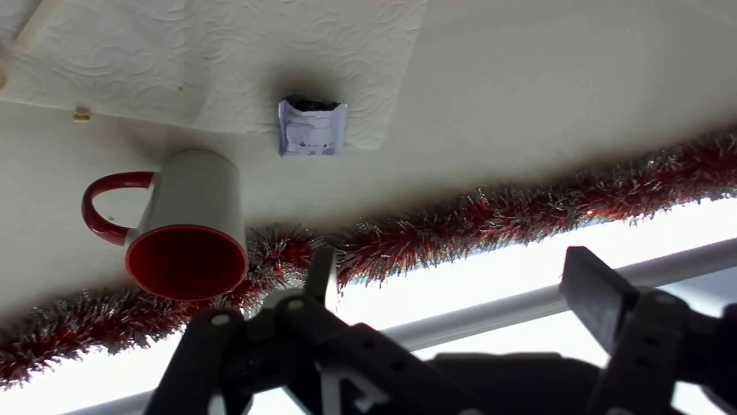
1. Where along the depth axis is point (334, 211), counting from the camera in mm? Reply in plain English.
478 mm.
2. Is point (189, 150) farther from the camera than point (13, 19), or is it the other way around? Reply in plain English.
Looks like point (189, 150).
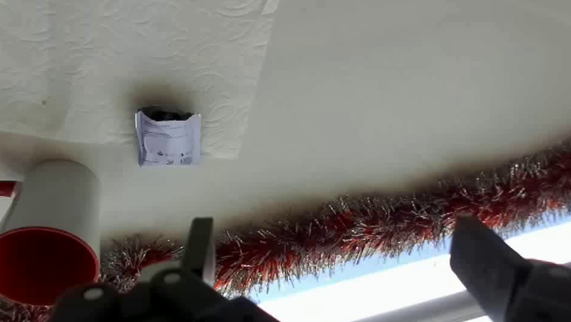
3. Where along the depth axis is point (374, 159), counting from the camera in mm? Reply in plain English.
516 mm.
4. Is point (410, 212) farther from the camera than point (210, 61), or is it the other way around? Reply in plain English.
Looks like point (410, 212).
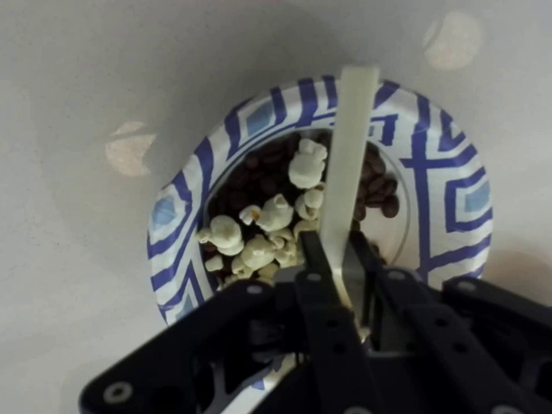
5. Where along the depth axis is point (249, 230), counting from the camera in mm? Reply in plain English.
190 mm.
6. Is point (88, 26) farther from the camera than point (513, 203), or is it the other way around? Reply in plain English.
Looks like point (513, 203).
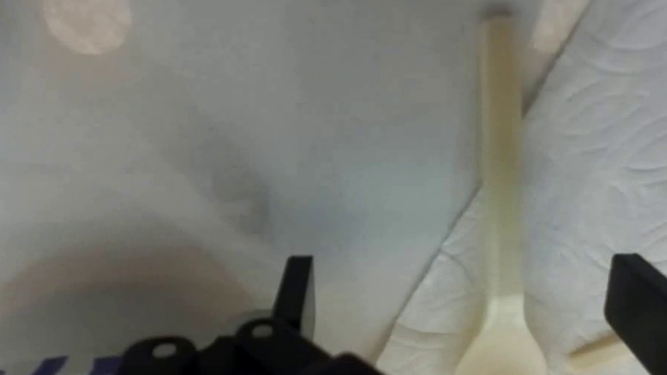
7. Where along the depth axis is point (233, 108), counting from the camera in mm? Reply in plain English.
149 mm.
8. Is point (605, 237) farther from the camera than point (76, 144), or is it the other way around? Reply in plain English.
Looks like point (605, 237).
